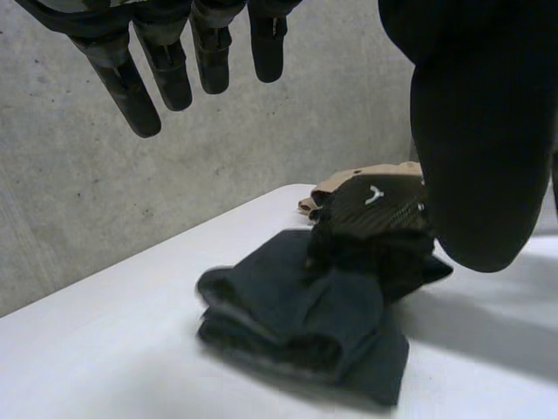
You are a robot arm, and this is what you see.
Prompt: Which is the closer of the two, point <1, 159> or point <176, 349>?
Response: point <176, 349>

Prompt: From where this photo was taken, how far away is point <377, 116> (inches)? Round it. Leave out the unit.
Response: 55

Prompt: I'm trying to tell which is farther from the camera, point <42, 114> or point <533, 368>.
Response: point <42, 114>

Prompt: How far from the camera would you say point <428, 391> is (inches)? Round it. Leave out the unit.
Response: 11

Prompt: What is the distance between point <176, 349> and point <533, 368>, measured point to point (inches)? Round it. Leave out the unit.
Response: 14

